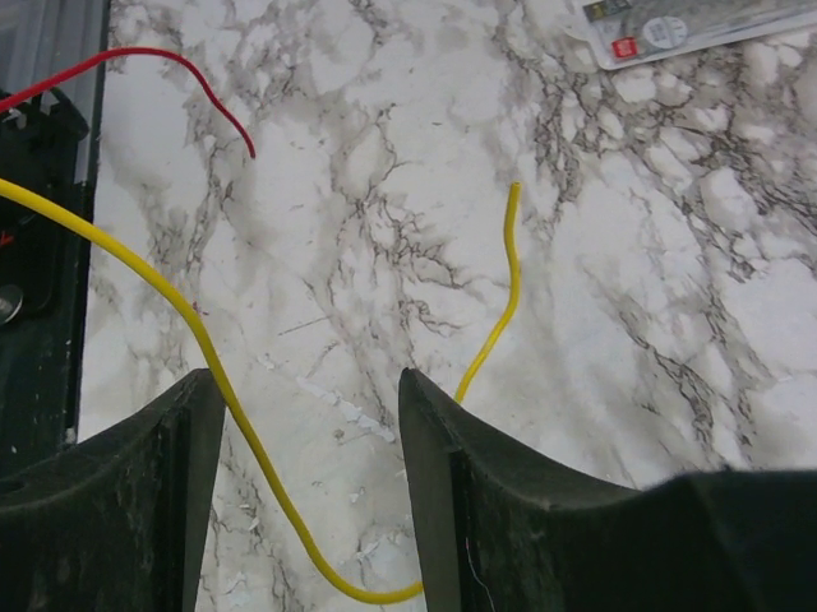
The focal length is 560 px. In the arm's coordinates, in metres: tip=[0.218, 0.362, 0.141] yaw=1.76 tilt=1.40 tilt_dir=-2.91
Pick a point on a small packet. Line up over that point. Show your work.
Small packet: at (635, 31)
Where the gripper would land: (373, 485)
Gap right in the picture ≈ 0.179 m
Gap up in the picture ≈ 0.264 m
Picture right, in the arm's axes = (cos(yaw), sin(yaw)) = (cos(1.76), sin(1.76)) = (-0.188, 0.982)
Picture up, in the arm's axes = (-sin(yaw), cos(yaw)) = (-0.982, -0.188)
Move = gap right × picture right + gap up × picture up = 0.179 × (-0.188, 0.982) + 0.264 × (-0.982, -0.188) = (-0.293, 0.126) m
Goal = tip + move = (0.218, 0.362) + (-0.293, 0.126) = (-0.075, 0.488) m
Distance to move = √((-0.293)² + 0.126²) = 0.319 m
Lined up already (within 0.02 m)? 0.319 ≥ 0.02, so no
